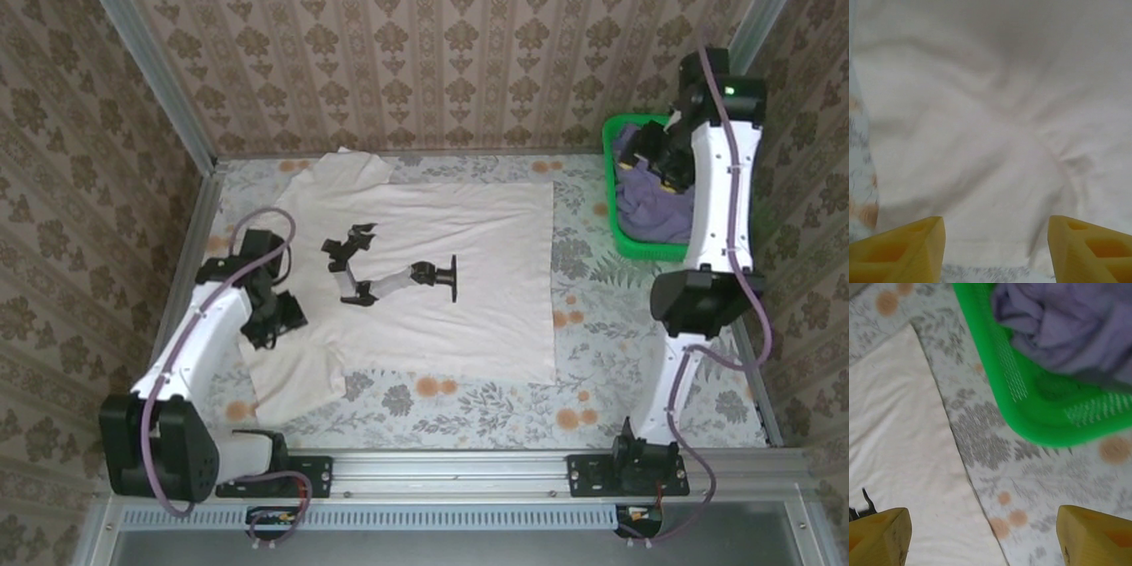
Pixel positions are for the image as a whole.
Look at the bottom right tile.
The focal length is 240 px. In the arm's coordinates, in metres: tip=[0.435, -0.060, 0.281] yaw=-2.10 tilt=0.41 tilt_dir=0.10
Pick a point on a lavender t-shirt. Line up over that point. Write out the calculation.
Lavender t-shirt: at (1087, 325)
Spot straight below the gripper: (1025, 431)
Offset right in the image ≈ 0.073 m
Offset up in the image ≈ 0.132 m
Image right, in the arm's axes = (cos(yaw), sin(yaw)) = (cos(-2.10), sin(-2.10)) = (-0.505, -0.863)
Image up, in the arm's axes = (-sin(yaw), cos(yaw)) = (0.863, -0.505)
Move = offset right × image right + offset up × image up = 0.073 × (-0.505, -0.863) + 0.132 × (0.863, -0.505) = (0.077, -0.130) m
Goal = tip + move = (0.435, -0.060) + (0.077, -0.130) = (0.512, -0.190) m
Distance to move = √(0.077² + (-0.130)²) = 0.151 m
Already lined up (within 0.02 m)? 0.151 ≥ 0.02, so no
